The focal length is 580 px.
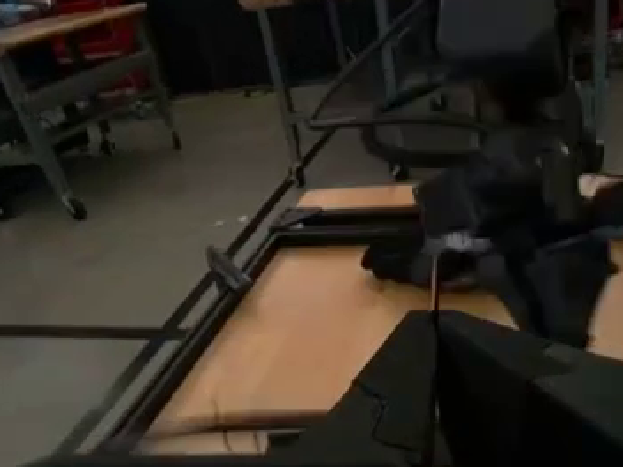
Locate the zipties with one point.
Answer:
(434, 282)

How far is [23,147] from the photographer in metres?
3.52

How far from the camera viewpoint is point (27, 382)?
2.10m

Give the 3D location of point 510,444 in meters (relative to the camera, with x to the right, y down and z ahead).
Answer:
(0.024, 0.025, 0.065)

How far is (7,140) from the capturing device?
11.908 feet

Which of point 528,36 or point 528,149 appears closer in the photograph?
point 528,36

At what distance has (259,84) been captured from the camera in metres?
5.11

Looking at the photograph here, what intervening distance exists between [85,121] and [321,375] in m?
3.46

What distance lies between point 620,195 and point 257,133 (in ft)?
12.99

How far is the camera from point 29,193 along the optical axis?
3.94 metres

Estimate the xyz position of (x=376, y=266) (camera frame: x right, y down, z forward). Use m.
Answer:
(0.075, 0.037, 0.649)

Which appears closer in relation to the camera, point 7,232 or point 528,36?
point 528,36

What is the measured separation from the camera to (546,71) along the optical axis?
0.28m

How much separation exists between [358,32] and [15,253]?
99.40 inches

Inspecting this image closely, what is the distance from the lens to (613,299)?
53.9cm

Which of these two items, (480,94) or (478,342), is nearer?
(478,342)

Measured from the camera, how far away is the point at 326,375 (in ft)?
1.79

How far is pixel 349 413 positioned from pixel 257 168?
3481 millimetres
